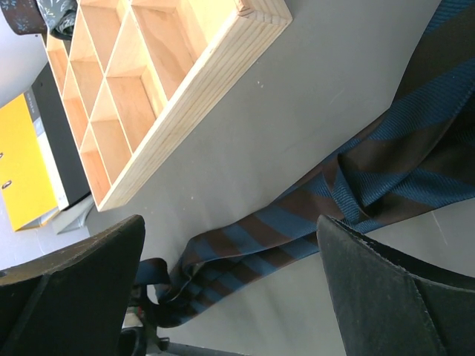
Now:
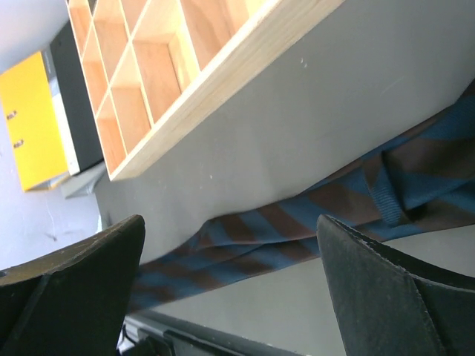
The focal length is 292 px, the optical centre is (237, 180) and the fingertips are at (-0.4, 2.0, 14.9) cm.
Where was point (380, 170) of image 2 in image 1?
[337, 172]
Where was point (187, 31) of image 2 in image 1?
[152, 64]
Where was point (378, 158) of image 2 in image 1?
[335, 161]
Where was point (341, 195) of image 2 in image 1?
[307, 199]
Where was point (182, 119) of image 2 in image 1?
[159, 145]
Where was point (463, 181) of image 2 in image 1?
[406, 174]
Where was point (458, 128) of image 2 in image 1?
[395, 128]
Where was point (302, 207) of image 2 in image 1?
[275, 214]
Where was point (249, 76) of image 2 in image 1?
[213, 99]
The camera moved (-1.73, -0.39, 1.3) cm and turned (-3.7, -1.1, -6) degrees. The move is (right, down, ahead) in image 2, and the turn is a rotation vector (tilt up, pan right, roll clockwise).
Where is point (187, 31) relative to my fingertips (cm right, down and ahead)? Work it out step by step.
Match in image 1: (152, 64)
Lens distortion: small
With the camera's turn undone = (152, 64) rotated by (3.7, 1.1, 6) degrees = (170, 34)
Shift in x = 170 − 187 = -17 px
Pixels from centre = 170 − 237 = -67 px
Depth = (focal length × move right − pixels from centre × move ahead) ÷ shift = (292 × (-1.73) − (-67) × 1.3) ÷ (-17) = (-505.16 − (-87.1)) ÷ (-17) = -418.06 ÷ (-17) = 24.6 cm
Right of the camera ≈ -4.3 cm
Down from the camera ≈ -12.7 cm
Offset = (right, down, depth) − fingertips = (-4.3, -12.7, 24.6) − (-0.4, 2.0, 14.9) = (-3.9, -14.7, 9.7) cm
Between the fingers? no
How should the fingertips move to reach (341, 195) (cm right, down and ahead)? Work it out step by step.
Match in image 1: (307, 199)
Lens distortion: small
With the camera's turn undone = (307, 199) rotated by (3.7, 1.1, 6) degrees = (311, 188)
Shift in x = 311 − 341 = -30 px
Pixels from centre = 311 − 237 = 74 px
Depth = (focal length × move right − pixels from centre × move ahead) ÷ shift = (292 × (-1.73) − 74 × 1.3) ÷ (-30) = (-505.16 − 96.2) ÷ (-30) = -601.36 ÷ (-30) = 20.0 cm
Right of the camera = (x − centre x) × depth ÷ focal length = (341 − 237) × 20.0 ÷ 292 = 7.1 cm
Down from the camera = (y − centre y) × depth ÷ focal length = (195 − 180) × 20.0 ÷ 292 = 1.0 cm
Offset = (right, down, depth) − fingertips = (7.1, 1.0, 20.0) − (-0.4, 2.0, 14.9) = (7.5, -1.0, 5.1) cm
Between the fingers? no
